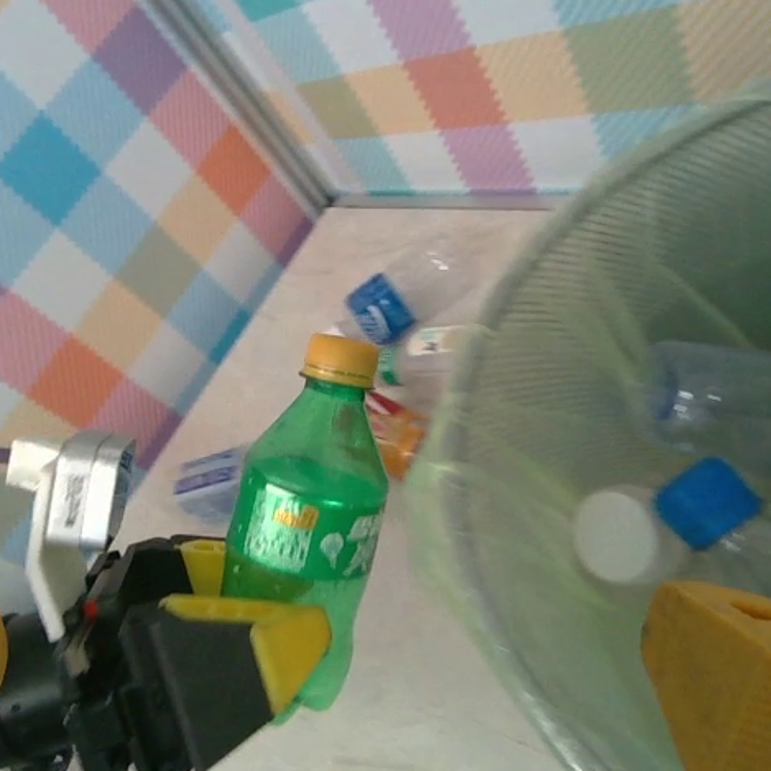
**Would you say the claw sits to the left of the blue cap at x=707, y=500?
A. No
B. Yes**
B

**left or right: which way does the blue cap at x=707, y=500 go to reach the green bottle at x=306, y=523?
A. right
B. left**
B

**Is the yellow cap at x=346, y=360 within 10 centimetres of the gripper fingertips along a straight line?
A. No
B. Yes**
A

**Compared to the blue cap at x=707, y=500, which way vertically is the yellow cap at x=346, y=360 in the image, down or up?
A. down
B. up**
B

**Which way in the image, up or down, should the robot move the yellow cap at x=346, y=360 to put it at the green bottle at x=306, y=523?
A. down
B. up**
A

